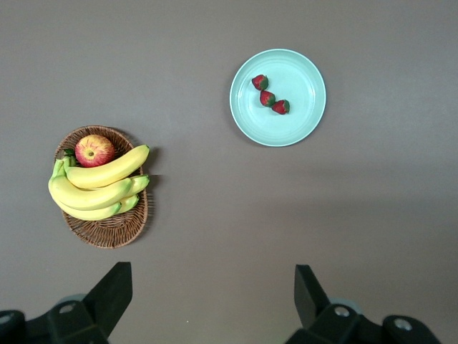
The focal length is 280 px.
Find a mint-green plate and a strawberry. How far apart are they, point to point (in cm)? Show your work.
Mint-green plate: pixel (296, 82), depth ≈ 58.7 cm
Strawberry: pixel (280, 107), depth ≈ 57.3 cm
Offset in the image plane ≈ 6.7 cm
Depth offset = 58.7 − 57.3 = 1.4 cm
Straight-line distance = √(offset in the image plane² + depth offset²) = √(6.7² + 1.4²) = 6.8 cm
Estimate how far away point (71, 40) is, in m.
0.605
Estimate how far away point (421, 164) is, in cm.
59.9
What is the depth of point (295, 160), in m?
0.613
